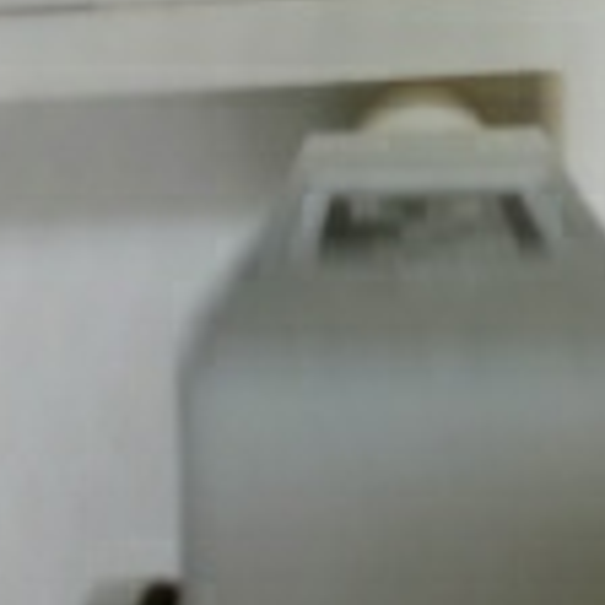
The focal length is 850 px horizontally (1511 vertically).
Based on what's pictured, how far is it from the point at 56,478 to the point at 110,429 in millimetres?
11

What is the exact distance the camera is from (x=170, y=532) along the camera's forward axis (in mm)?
151

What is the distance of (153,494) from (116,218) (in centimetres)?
2.7

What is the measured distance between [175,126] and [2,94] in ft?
0.104

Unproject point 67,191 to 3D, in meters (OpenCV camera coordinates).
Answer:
(-0.038, -0.010, 0.145)

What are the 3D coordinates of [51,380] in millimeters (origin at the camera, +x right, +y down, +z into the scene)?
(-42, 7, 150)

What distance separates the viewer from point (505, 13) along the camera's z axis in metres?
0.107

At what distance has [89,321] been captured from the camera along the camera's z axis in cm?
14.8

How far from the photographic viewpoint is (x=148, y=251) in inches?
5.70

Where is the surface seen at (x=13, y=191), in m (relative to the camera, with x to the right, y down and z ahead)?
(-0.047, -0.010, 0.146)

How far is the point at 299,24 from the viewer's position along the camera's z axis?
110mm

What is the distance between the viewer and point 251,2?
111mm

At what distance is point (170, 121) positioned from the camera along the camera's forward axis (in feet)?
0.464

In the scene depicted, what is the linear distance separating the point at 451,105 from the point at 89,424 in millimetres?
72

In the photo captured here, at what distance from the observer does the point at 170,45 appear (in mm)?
113

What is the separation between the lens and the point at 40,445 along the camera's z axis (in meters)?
0.152
